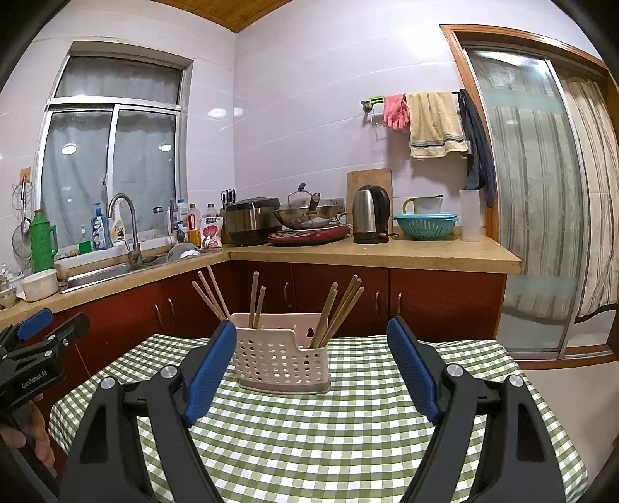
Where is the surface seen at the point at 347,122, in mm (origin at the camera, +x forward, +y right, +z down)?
(1194, 213, -801)

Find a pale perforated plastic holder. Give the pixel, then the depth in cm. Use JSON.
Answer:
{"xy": [284, 358], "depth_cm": 38.3}

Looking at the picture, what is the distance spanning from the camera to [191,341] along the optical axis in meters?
0.60

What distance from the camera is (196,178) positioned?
4.751ft

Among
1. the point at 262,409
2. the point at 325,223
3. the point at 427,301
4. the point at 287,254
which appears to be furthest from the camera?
the point at 325,223

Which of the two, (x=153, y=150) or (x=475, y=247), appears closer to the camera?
(x=475, y=247)

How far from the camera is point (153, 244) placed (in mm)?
1196

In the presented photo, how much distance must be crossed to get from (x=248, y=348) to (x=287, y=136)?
1.42 meters

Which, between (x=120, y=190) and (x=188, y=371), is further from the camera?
(x=120, y=190)

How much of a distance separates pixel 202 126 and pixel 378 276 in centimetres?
162.5

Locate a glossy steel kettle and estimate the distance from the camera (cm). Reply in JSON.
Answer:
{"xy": [370, 215], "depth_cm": 89.5}

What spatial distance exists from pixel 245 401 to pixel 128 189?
5.031 feet

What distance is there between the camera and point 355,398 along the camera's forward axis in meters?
0.37

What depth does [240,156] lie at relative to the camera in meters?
1.68

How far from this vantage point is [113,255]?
0.99m

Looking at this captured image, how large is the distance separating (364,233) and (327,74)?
3.641 ft

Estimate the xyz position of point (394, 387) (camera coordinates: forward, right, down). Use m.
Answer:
(0.382, 0.156, 0.238)

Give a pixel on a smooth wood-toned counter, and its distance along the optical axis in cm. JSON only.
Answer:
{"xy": [386, 253], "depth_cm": 69.6}

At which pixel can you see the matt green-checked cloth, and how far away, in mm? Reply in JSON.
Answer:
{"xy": [328, 433], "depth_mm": 296}

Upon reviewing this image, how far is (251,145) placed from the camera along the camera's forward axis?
1599 mm

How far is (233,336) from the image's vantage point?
11.4 cm
